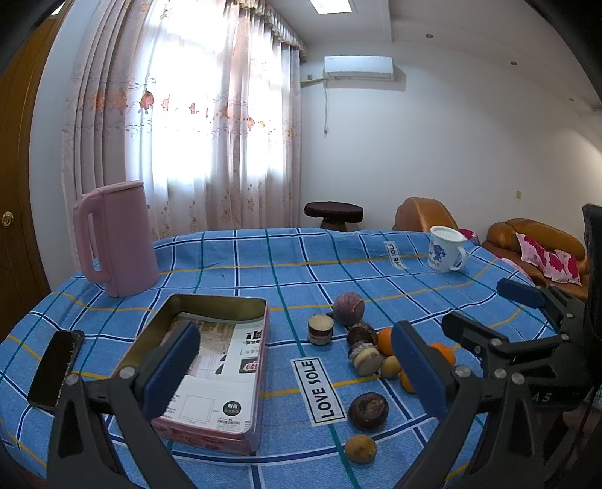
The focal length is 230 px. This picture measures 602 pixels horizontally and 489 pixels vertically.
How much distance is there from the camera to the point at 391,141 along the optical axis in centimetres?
219.1

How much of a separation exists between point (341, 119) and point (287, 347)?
270.5cm

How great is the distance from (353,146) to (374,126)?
1.182 feet

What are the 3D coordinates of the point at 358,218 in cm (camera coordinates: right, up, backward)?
(63.5, 38.2, -219.3)

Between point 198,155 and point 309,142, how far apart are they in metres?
1.664

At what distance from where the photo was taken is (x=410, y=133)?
2073 millimetres

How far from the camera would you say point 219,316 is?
0.324 m

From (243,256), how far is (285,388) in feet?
1.118

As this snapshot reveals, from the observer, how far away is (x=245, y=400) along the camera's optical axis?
201 mm

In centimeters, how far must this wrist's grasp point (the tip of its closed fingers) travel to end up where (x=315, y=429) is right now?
13.7

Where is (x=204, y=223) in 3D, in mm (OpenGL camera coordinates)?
(-582, 220, -1398)

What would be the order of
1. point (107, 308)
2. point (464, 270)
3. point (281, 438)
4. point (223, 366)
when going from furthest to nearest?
point (464, 270) > point (107, 308) > point (223, 366) > point (281, 438)

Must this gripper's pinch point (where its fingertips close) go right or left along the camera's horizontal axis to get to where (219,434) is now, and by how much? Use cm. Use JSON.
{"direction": "left", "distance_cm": 5.6}

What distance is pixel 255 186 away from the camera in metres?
1.863

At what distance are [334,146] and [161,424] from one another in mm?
2782

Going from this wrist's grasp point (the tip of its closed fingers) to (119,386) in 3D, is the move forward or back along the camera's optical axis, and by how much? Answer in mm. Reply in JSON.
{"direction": "back", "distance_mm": 78}

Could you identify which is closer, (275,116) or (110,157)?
(110,157)

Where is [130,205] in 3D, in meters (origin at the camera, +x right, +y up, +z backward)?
(-0.303, 0.095, -0.339)

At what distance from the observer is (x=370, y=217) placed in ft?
8.417

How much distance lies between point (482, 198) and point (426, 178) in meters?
0.776

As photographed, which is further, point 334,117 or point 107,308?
point 334,117

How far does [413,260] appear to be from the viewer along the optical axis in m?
0.555

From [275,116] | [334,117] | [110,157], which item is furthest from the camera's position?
[334,117]

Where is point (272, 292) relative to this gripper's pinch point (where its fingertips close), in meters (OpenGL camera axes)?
(-0.039, -0.029, -0.280)

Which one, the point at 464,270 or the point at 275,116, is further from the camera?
the point at 275,116

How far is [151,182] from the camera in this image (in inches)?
36.81

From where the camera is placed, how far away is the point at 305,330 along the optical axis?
0.319 m
